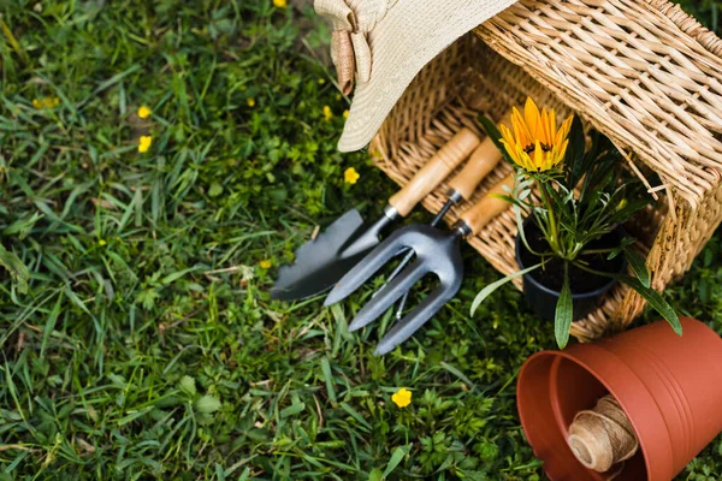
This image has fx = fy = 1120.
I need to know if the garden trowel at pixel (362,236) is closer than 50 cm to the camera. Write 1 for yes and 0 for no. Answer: 0
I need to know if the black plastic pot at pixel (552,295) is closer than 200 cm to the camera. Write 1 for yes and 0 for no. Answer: 1
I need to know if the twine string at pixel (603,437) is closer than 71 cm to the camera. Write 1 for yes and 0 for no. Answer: 0
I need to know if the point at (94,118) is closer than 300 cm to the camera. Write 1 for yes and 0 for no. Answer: 1
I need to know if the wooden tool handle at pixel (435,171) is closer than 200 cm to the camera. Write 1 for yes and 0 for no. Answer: 1
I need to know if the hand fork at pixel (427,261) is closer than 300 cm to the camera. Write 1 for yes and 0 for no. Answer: 1
